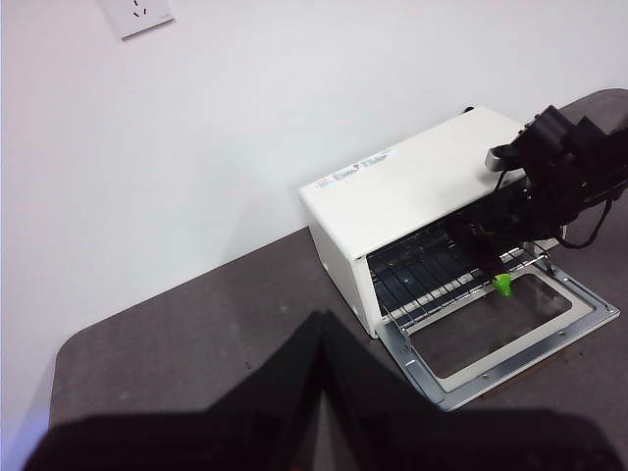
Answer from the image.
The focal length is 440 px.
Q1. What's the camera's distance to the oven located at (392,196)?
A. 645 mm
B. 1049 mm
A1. A

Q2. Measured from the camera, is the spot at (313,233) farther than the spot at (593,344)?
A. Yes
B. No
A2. A

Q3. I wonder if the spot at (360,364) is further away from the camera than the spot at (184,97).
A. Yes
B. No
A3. B

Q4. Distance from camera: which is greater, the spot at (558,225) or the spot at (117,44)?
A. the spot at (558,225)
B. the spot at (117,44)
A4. B

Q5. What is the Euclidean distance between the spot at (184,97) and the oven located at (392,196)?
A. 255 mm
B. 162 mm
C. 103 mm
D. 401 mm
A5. D

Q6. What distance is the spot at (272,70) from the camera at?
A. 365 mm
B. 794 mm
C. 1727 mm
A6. B

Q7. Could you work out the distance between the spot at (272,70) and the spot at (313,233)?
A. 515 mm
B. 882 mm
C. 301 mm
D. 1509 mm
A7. C

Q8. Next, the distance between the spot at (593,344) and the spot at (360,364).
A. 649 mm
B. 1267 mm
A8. A

